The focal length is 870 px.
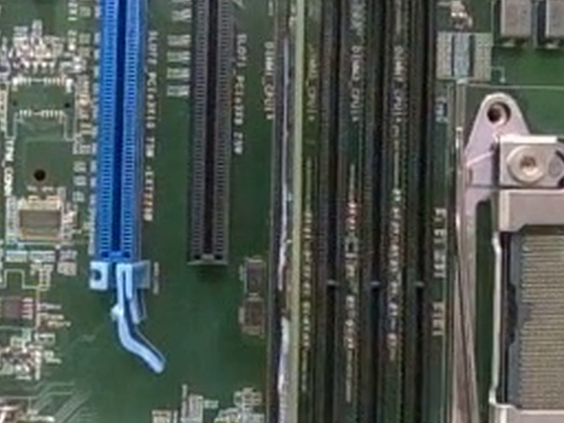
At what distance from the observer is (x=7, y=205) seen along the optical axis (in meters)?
0.203

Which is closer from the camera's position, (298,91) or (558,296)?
(298,91)

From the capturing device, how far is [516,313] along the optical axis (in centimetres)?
20.3

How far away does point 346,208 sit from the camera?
8.03 inches

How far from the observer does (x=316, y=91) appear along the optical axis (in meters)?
0.206

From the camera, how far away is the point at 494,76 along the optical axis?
208 millimetres

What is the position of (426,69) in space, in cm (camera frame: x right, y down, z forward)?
(3.4, -3.3, 20.6)

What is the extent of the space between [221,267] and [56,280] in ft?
0.127

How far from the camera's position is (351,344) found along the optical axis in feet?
0.664

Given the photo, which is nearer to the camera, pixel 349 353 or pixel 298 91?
pixel 298 91

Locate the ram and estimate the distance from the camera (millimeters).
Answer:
(287,230), 194 millimeters

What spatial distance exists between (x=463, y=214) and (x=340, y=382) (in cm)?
4.9

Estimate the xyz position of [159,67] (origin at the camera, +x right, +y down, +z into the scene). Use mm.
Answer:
(-29, -34, 206)

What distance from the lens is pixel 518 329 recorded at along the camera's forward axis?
0.665 feet

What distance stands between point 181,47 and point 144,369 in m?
0.076

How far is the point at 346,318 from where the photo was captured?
203 mm

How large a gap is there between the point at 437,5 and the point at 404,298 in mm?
70
